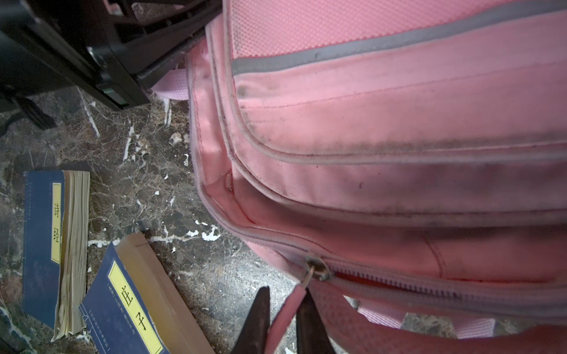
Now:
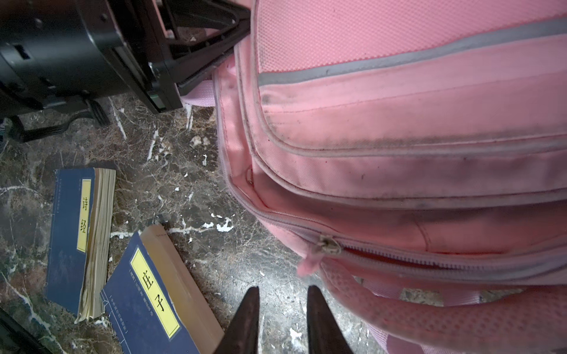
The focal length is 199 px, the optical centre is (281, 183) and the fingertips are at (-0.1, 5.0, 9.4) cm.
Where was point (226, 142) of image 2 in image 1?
[200, 143]
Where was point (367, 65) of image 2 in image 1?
[366, 47]
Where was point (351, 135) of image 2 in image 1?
[346, 137]
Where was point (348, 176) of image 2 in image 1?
[344, 185]
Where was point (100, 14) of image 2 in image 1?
out of view
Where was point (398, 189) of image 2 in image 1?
[405, 202]
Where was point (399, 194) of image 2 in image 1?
[406, 208]
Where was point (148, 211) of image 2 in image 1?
[127, 218]
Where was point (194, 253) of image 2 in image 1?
[179, 264]
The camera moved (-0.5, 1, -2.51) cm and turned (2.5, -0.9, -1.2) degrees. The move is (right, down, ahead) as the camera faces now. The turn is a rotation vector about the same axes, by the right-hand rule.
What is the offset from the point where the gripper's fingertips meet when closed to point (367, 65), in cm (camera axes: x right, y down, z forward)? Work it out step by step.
Match in image 1: (366, 47)
Lens distortion: small
Corrected for the turn = (366, 47) rotated by (-2.5, 0.9, 1.2) degrees = (370, 60)
Shift in y = 60 - 65 = -5 px, too small to triangulate
Estimated depth: about 12.6 cm
Right of the camera: about 5.5 cm
Down from the camera: about -7.0 cm
Offset = (right, down, depth) - fingertips = (5.5, -7.0, 12.6) - (-0.1, 5.0, 9.4) = (5.6, -12.0, 3.2) cm
Is that point where the fingertips would close? no
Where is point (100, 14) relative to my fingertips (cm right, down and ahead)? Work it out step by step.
Match in image 1: out of view, so can't triangulate
Estimated depth: about 9.2 cm
Right of the camera: about -8.3 cm
Down from the camera: about -7.3 cm
Offset = (right, down, depth) - fingertips = (-8.3, -7.3, 9.2) - (-0.1, 5.0, 9.4) = (-8.2, -12.3, -0.2) cm
Is that point where the fingertips would close? no
